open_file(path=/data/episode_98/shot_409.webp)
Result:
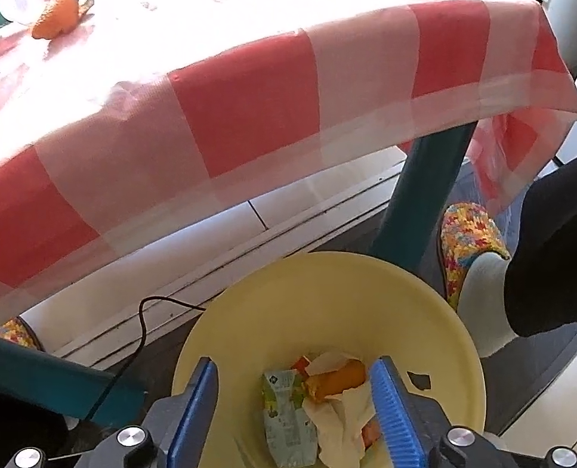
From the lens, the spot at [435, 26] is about 0.145 m away.
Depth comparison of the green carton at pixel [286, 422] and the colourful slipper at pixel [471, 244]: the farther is the colourful slipper.
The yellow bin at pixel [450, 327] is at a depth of 0.239 m.
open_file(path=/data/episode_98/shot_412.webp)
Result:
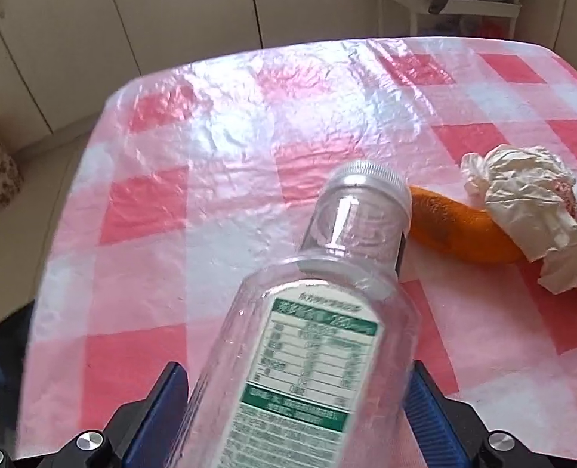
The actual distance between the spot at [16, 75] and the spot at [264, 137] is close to 1.080 m.
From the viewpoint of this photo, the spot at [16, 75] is 0.811 m away.
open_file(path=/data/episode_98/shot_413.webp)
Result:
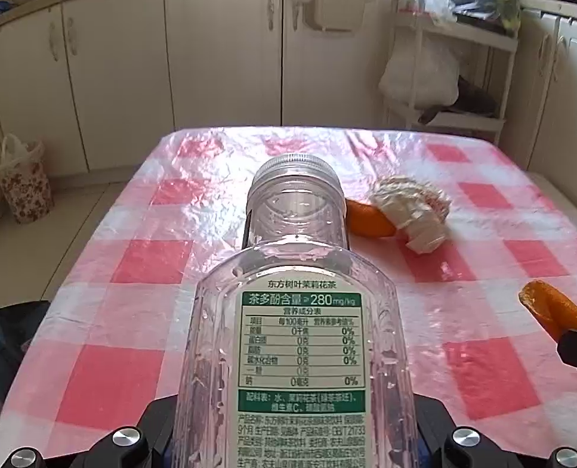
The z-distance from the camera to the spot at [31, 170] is 1.038 m.
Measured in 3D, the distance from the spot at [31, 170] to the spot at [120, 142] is 0.341 m.
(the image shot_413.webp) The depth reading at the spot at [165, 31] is 1.000 m.
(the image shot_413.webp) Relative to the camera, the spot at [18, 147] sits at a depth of 0.994 m.
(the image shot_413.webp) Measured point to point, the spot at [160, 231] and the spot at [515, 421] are 0.290 m apart.
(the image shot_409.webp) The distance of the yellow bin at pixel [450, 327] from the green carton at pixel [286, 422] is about 0.248 m.
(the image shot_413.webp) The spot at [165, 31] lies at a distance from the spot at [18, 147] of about 0.631 m.
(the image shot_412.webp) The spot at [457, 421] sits 0.077 m from the camera.
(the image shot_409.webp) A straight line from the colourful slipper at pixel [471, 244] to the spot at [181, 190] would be 0.432 m long.
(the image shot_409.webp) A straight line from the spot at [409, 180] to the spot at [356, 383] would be 0.240 m long.
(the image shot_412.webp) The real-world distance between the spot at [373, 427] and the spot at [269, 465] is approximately 0.029 m.
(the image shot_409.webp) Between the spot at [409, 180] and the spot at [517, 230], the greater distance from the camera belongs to the spot at [517, 230].
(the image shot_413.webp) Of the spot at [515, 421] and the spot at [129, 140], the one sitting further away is the spot at [129, 140].
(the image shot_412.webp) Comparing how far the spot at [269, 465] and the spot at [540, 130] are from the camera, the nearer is the spot at [269, 465].
